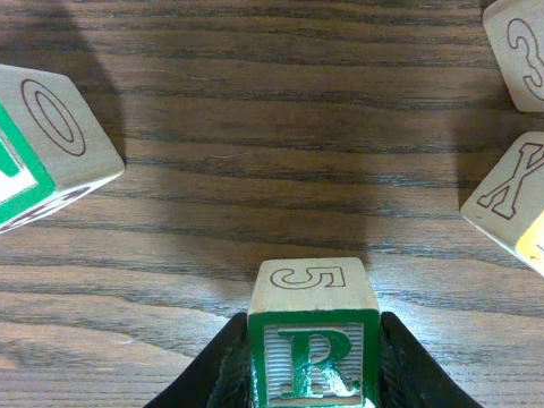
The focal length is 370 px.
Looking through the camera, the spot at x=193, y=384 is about six centimetres away.
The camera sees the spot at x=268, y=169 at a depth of eleven centimetres.
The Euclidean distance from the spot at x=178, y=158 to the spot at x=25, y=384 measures ten centimetres.
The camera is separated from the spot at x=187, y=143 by eleven centimetres.
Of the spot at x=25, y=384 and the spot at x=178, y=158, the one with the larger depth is the spot at x=25, y=384.
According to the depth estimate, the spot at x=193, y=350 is twelve centimetres from the camera.
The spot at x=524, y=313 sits eleven centimetres from the camera.
